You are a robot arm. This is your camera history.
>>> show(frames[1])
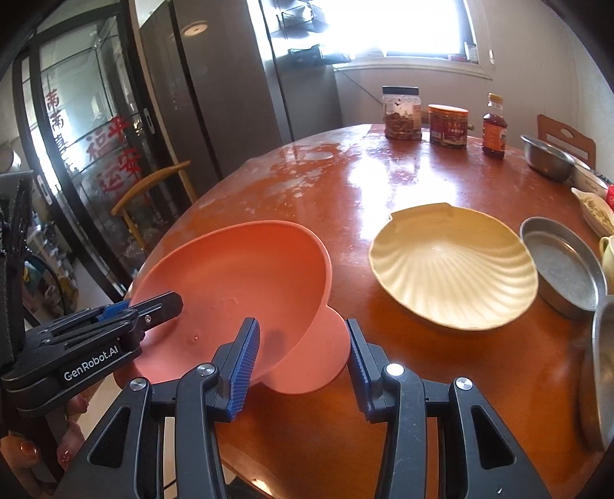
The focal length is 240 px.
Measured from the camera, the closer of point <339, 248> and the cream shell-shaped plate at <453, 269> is the cream shell-shaped plate at <453, 269>.
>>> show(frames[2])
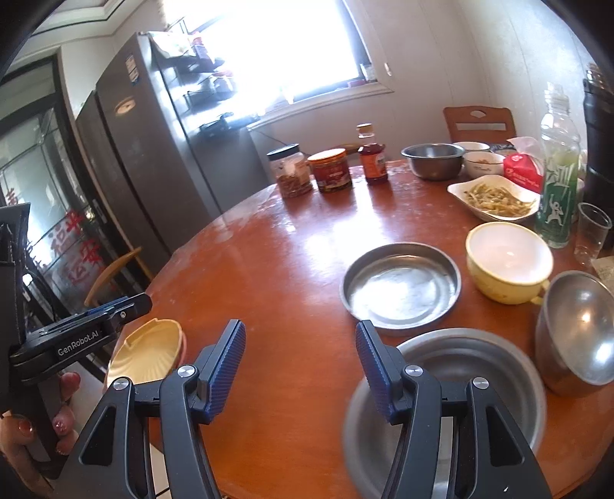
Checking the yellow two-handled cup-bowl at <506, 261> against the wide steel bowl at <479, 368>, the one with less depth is the wide steel bowl.
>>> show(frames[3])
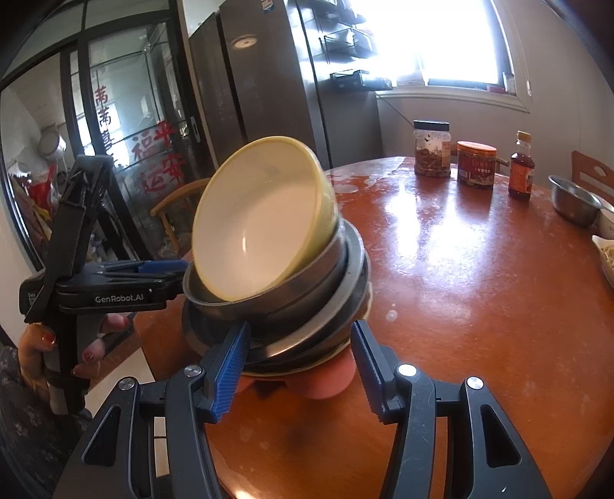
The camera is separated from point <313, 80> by seventy-six centimetres.
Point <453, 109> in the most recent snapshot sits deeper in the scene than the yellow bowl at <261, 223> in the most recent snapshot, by seventy-two centimetres.
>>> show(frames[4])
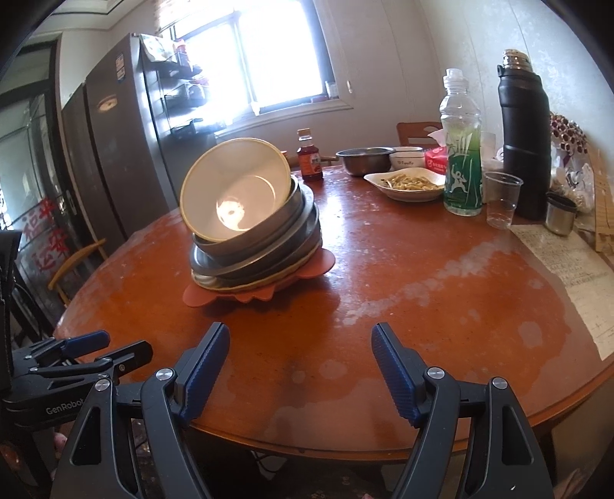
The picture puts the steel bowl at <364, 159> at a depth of fifty-five centimetres.
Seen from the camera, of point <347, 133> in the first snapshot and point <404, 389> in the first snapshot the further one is point <347, 133> in the first snapshot.
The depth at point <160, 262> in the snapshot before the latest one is twenty-two centimetres.
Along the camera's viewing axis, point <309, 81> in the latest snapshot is one hundred twenty-one centimetres out.
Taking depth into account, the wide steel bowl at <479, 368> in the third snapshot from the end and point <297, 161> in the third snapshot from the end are sixty-one centimetres apart.
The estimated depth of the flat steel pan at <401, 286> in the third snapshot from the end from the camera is twenty-seven centimetres.
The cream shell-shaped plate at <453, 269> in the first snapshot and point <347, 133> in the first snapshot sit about fifty-four centimetres from each other.
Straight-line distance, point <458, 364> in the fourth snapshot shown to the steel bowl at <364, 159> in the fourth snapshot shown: fifty-four centimetres.
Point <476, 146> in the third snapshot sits thirty-eight centimetres from the camera.
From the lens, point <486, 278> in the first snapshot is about sixteen centimetres away.
